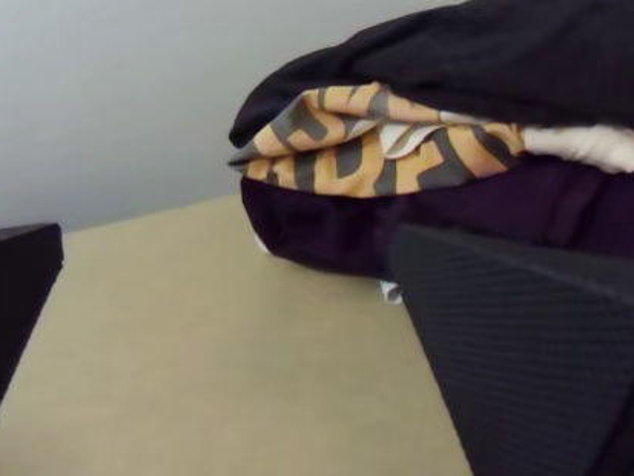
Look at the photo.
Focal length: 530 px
Which one is less deep in the scene, the spot at (77, 280) or the spot at (215, 426)?

The spot at (215, 426)

How far off is the spot at (151, 186) from the spot at (52, 108)? A rough figure will do.

7in

From the spot at (77, 280), how far is the spot at (57, 112)? A rough figure will do.

12in

Find the distance between the spot at (237, 25) and the spot at (588, 108). A rough figure will do.

19in

Is the spot at (151, 186) at less than 52in from the camera? Yes or no?

Yes

